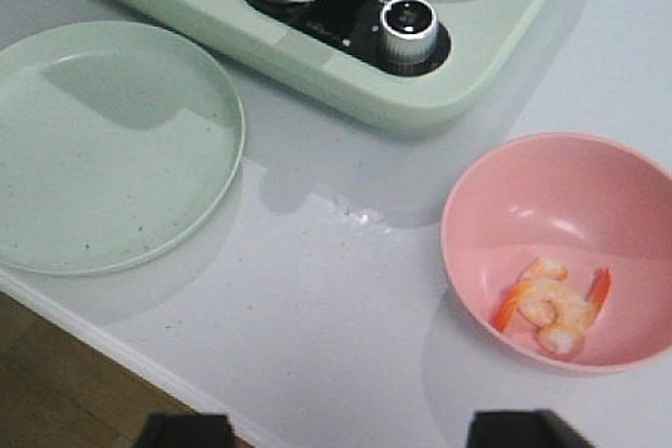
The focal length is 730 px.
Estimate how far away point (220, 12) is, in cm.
43.2
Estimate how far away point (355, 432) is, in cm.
38.0
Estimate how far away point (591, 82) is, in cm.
48.8
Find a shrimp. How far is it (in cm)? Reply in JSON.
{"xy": [562, 315], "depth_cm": 38.8}
